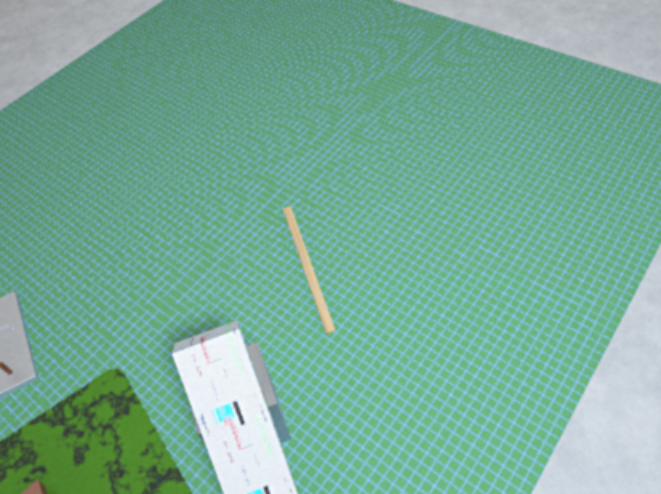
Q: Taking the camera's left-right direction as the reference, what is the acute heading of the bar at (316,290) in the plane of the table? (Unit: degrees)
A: 73
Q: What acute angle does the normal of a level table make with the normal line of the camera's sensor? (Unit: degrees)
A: 36
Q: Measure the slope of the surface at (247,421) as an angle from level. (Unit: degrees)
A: 45
